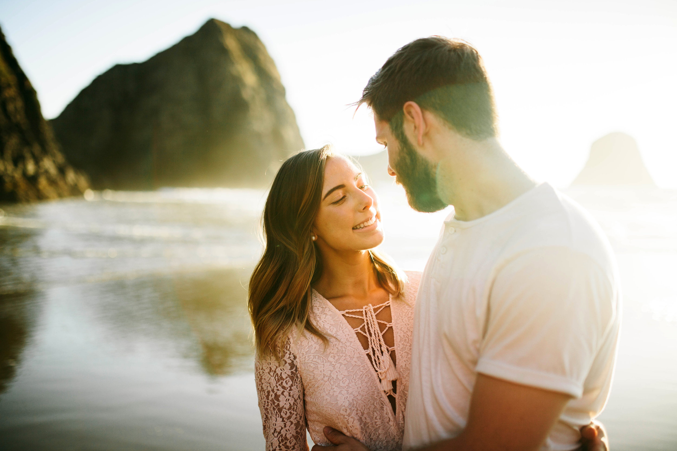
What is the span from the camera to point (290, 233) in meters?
2.87

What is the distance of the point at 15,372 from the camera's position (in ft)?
16.3

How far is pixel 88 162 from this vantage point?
261 ft

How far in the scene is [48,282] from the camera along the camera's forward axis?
8922 millimetres

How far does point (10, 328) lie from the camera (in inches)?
246

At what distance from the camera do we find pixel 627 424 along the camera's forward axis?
385cm

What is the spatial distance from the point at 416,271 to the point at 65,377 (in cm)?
436

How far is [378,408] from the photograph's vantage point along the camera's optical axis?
2.38m

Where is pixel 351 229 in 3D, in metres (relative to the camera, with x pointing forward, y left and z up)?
(2.71, -0.08, -0.02)

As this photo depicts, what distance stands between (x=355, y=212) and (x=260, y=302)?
893 millimetres

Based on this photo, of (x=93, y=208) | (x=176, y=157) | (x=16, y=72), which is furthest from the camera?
(x=176, y=157)

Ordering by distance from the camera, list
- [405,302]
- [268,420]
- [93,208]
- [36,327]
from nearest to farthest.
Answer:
[268,420]
[405,302]
[36,327]
[93,208]

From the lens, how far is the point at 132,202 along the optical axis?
31.9 meters

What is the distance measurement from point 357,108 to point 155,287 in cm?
773

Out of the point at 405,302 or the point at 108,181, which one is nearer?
the point at 405,302

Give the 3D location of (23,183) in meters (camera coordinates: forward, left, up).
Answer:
(28.88, 22.03, 2.97)

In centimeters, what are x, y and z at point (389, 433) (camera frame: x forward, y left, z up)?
(236, -29, -119)

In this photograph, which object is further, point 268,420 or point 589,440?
point 268,420

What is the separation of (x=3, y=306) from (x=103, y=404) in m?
4.52

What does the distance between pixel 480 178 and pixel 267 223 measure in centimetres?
169

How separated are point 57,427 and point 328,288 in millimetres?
3206

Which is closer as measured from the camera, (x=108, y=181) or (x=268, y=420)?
(x=268, y=420)

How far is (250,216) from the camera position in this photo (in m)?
23.8
